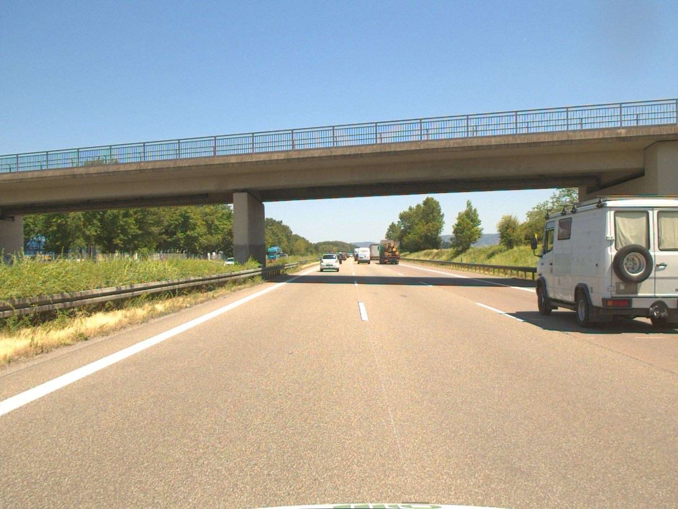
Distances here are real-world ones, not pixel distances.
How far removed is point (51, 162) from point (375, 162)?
69.3 feet

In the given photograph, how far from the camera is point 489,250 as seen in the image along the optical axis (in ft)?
259

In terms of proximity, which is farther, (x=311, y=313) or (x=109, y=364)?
(x=311, y=313)

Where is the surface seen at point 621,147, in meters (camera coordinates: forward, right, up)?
(33.26, 13.86, 4.98)

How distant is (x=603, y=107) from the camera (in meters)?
32.0

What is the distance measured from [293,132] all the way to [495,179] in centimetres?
1327

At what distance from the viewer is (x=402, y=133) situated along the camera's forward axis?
3533cm

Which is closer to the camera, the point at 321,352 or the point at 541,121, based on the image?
the point at 321,352

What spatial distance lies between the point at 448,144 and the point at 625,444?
2977 cm

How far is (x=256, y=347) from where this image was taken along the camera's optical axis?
11448mm

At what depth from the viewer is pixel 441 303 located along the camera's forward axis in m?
21.7

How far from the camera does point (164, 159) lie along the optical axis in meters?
40.3

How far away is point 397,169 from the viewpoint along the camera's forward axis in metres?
37.6

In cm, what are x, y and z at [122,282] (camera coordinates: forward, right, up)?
(1754, -551, -68)

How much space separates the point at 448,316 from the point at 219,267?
1299 centimetres

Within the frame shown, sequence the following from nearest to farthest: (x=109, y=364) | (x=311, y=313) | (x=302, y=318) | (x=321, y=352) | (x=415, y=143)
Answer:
(x=109, y=364) < (x=321, y=352) < (x=302, y=318) < (x=311, y=313) < (x=415, y=143)

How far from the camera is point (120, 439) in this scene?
19.0 feet

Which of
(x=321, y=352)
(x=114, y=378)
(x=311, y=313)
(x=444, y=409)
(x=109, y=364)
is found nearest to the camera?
(x=444, y=409)

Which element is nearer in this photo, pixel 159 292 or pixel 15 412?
pixel 15 412

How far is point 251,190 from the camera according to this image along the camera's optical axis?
136 feet

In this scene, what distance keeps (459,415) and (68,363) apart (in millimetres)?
6073

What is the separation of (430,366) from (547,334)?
480 centimetres

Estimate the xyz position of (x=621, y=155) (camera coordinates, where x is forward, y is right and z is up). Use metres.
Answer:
(33.76, 14.03, 4.70)
